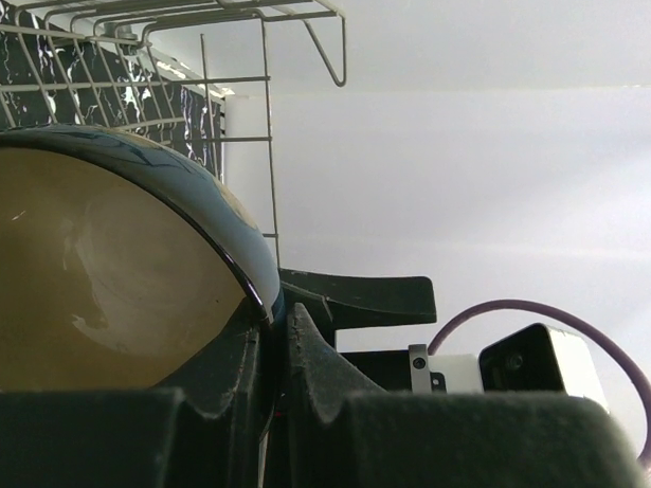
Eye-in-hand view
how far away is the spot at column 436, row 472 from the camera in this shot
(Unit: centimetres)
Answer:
3.1 centimetres
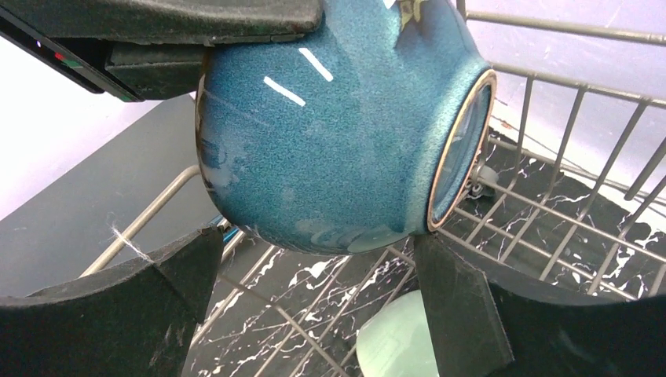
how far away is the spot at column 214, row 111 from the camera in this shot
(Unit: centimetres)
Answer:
9.7 centimetres
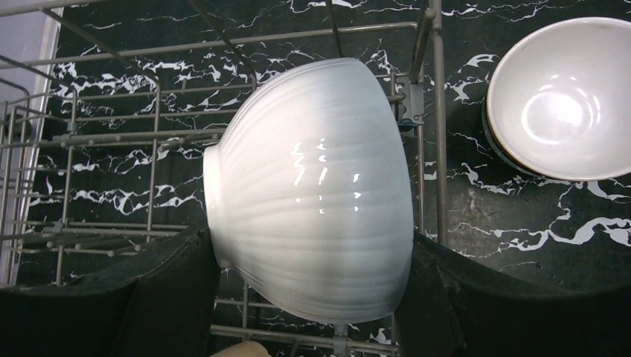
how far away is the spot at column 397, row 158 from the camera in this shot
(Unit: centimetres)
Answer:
10.0 centimetres
